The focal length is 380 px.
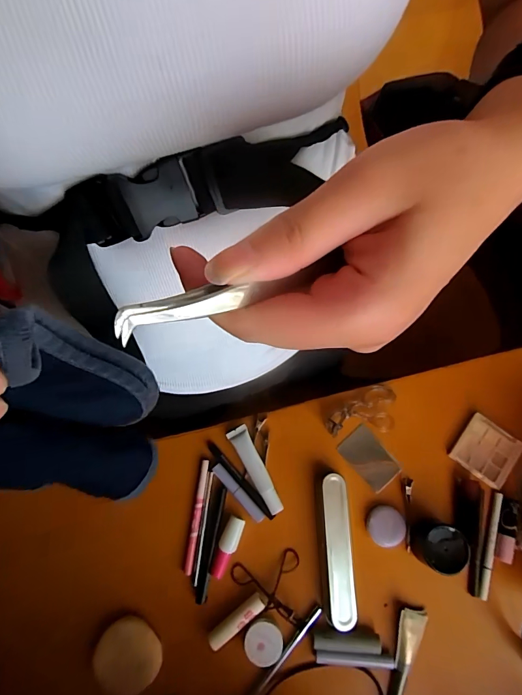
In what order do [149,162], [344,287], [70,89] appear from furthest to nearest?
[149,162]
[70,89]
[344,287]

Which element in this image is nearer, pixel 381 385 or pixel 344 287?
pixel 344 287

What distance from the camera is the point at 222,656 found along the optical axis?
0.441 m

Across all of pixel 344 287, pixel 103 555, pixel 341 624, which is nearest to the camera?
pixel 344 287

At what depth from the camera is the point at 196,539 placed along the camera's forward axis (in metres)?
0.478

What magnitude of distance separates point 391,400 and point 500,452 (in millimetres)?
154

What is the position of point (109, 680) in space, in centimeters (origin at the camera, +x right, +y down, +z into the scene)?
(-16.5, 36.5, 42.1)

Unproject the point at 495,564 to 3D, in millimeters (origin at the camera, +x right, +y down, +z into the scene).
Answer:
(285, 264, 467)

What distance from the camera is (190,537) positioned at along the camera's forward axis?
1.573ft

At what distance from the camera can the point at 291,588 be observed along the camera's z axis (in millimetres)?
466

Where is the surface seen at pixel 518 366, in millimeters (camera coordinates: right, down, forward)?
(354, 26, 529)

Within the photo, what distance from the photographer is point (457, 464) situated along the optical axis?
0.501 meters

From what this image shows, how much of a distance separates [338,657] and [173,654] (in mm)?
189

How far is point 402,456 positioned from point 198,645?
33.2 centimetres

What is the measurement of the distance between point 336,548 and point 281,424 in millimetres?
161

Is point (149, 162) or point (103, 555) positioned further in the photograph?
point (103, 555)

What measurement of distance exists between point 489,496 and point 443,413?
11.3 centimetres

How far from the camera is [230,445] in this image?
50.9cm

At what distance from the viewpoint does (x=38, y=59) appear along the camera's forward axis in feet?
0.564

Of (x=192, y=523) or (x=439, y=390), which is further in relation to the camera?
(x=439, y=390)

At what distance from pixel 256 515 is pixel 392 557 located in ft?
0.579

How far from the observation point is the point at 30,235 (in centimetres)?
26.6

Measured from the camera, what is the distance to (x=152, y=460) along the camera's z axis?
0.259 metres
